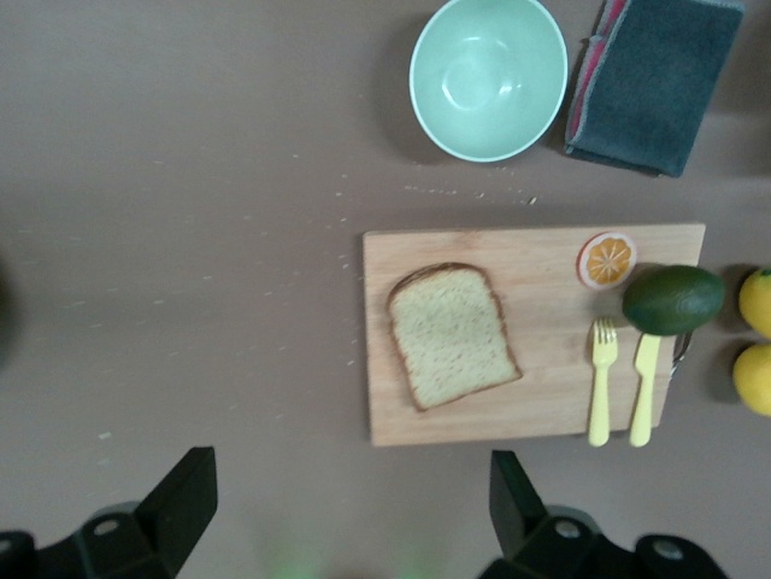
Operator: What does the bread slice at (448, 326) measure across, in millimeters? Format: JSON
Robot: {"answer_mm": 106}
